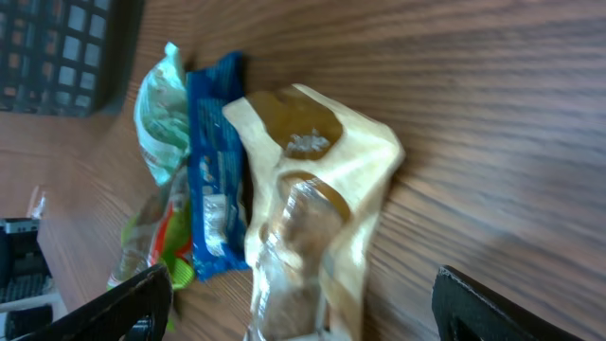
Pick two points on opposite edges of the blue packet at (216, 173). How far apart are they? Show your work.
Actual span ≈ 17.1 cm
Edge pixels: (214, 67), (218, 273)
Apparent span = √((218 − 214)² + (273 − 67)²) = 206 px
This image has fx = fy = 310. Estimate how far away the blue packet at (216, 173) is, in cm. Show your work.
Distance from the camera = focal length × actual span ÷ apparent span = 310 × 17.1 ÷ 206 = 25.7 cm
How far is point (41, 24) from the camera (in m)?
0.346
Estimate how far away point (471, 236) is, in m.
0.157
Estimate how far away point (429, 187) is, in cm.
17.2
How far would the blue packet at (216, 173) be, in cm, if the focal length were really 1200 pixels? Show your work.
Distance from the camera = focal length × actual span ÷ apparent span = 1200 × 17.1 ÷ 206 = 99.6 cm
